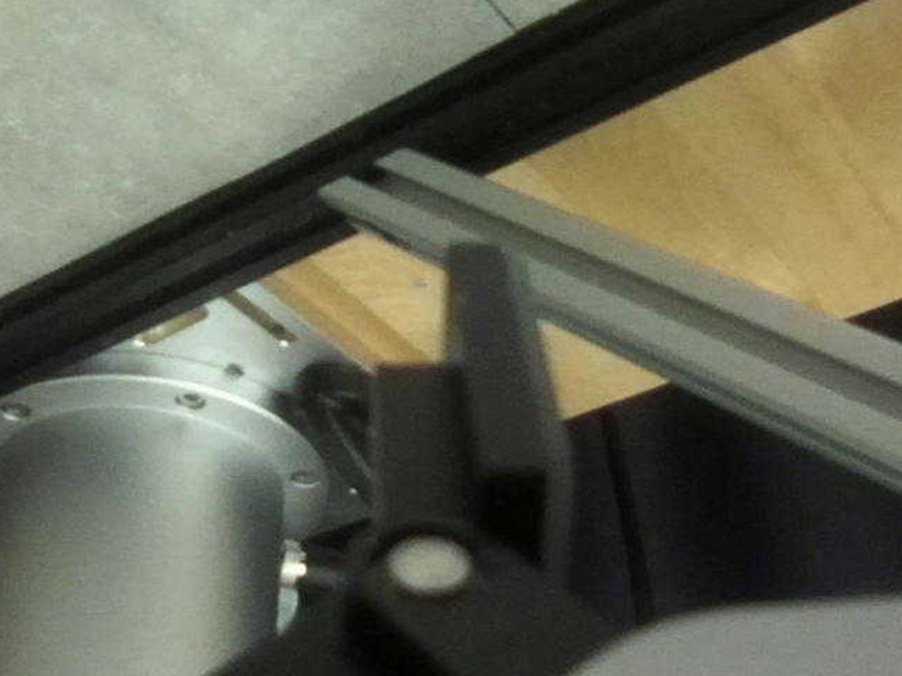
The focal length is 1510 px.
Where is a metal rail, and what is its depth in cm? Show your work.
Pixel: (785, 364)
Edges: (825, 453), (872, 332)
Span in pixels = √((872 − 825)² + (453 − 332)²) = 130 px
Physical span ≈ 2.2 cm
Distance from the camera = focal length × physical span ÷ span in pixels = 1510 × 2.2 ÷ 130 = 25.6 cm
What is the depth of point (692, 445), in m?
0.566
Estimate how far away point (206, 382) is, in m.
0.465
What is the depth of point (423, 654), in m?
0.100
